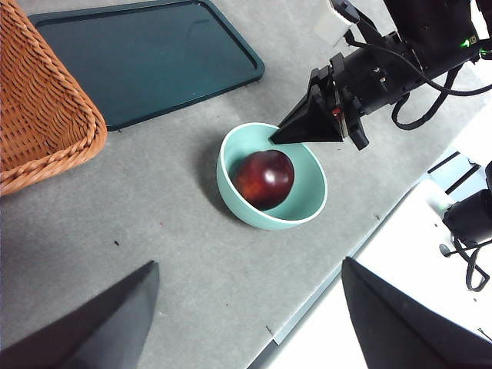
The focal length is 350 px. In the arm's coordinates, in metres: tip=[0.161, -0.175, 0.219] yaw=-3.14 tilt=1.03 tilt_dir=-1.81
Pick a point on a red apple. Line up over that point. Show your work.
Red apple: at (264, 176)
Where the gripper would land: (160, 363)
Gap right in the image ≈ 0.066 m
Gap up in the image ≈ 0.160 m
Image right, in the arm's axes = (cos(yaw), sin(yaw)) = (cos(-3.14), sin(-3.14)) = (-1.000, -0.002)
Image up, in the arm's axes = (-sin(yaw), cos(yaw)) = (0.002, -1.000)
Move = gap right · image right + gap up · image up = 0.066 · (-1.000, -0.002) + 0.160 · (0.002, -1.000) = (-0.066, -0.160) m
Target = tip + move = (0.161, -0.175) + (-0.066, -0.160) = (0.095, -0.335) m
Length of the move = √((-0.066)² + (-0.160)²) = 0.173 m
Lined up before the move (within 0.02 m)? 0.173 ≥ 0.02, so no
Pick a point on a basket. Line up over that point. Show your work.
Basket: at (51, 124)
Where the gripper would land: (160, 363)
Gap right in the image ≈ -0.129 m
Gap up in the image ≈ 0.178 m
Image right, in the arm's axes = (cos(yaw), sin(yaw)) = (cos(-3.14), sin(-3.14)) = (-1.000, -0.002)
Image up, in the arm's axes = (-sin(yaw), cos(yaw)) = (0.002, -1.000)
Move = gap right · image right + gap up · image up = -0.129 · (-1.000, -0.002) + 0.178 · (0.002, -1.000) = (0.129, -0.178) m
Target = tip + move = (0.161, -0.175) + (0.129, -0.178) = (0.290, -0.353) m
Length of the move = √(0.129² + (-0.178)²) = 0.220 m
Lined up before the move (within 0.02 m)? 0.220 ≥ 0.02, so no
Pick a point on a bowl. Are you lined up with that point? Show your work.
Bowl: at (304, 203)
Where the gripper would land: (160, 363)
Gap right in the image ≈ 0.120 m
Gap up in the image ≈ 0.151 m
Image right, in the arm's axes = (cos(yaw), sin(yaw)) = (cos(-3.14), sin(-3.14)) = (-1.000, -0.002)
Image up, in the arm's axes = (-sin(yaw), cos(yaw)) = (0.002, -1.000)
Move = gap right · image right + gap up · image up = 0.120 · (-1.000, -0.002) + 0.151 · (0.002, -1.000) = (-0.120, -0.151) m
Target = tip + move = (0.161, -0.175) + (-0.120, -0.151) = (0.041, -0.326) m
Length of the move = √((-0.120)² + (-0.151)²) = 0.193 m
Lined up (within 0.02 m)? 0.193 ≥ 0.02, so no
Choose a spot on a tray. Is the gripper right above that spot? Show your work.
Tray: at (149, 59)
Where the gripper would land: (160, 363)
Gap right in the image ≈ -0.066 m
Gap up in the image ≈ 0.325 m
Image right, in the arm's axes = (cos(yaw), sin(yaw)) = (cos(-3.14), sin(-3.14)) = (-1.000, -0.002)
Image up, in the arm's axes = (-sin(yaw), cos(yaw)) = (0.002, -1.000)
Move = gap right · image right + gap up · image up = -0.066 · (-1.000, -0.002) + 0.325 · (0.002, -1.000) = (0.067, -0.325) m
Target = tip + move = (0.161, -0.175) + (0.067, -0.325) = (0.228, -0.500) m
Length of the move = √(0.067² + (-0.325)²) = 0.332 m
Lined up (within 0.02 m)? 0.332 ≥ 0.02, so no
